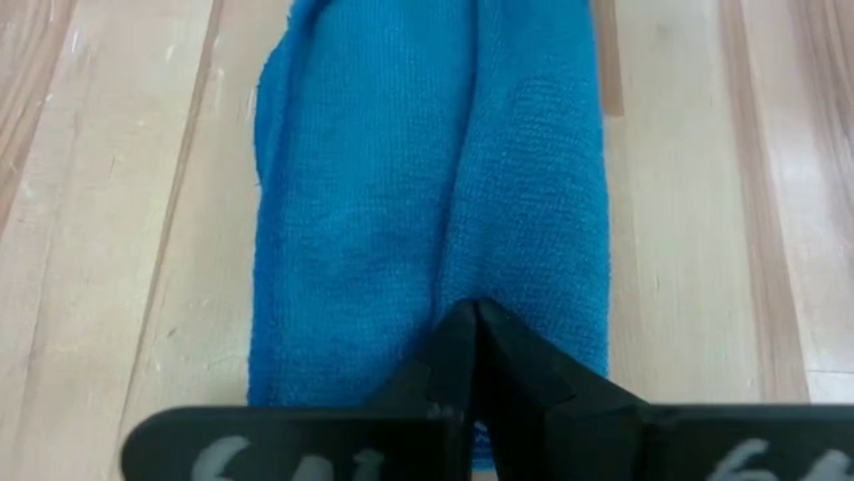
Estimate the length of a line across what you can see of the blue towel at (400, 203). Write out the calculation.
Physical size ≈ 8.3 cm
Opposite edges: (260, 203), (606, 203)
Size in pixels = 606 - 260 = 346 px
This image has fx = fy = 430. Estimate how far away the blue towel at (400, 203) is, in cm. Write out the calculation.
Depth = focal length · physical size / size in pixels = 430 · 8.3 / 346 = 10.3 cm
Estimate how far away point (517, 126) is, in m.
0.105
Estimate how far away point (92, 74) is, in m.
0.135
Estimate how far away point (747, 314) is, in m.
0.124
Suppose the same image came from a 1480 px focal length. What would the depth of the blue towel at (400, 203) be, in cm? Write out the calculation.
Depth = focal length · physical size / size in pixels = 1480 · 8.3 / 346 = 35.5 cm
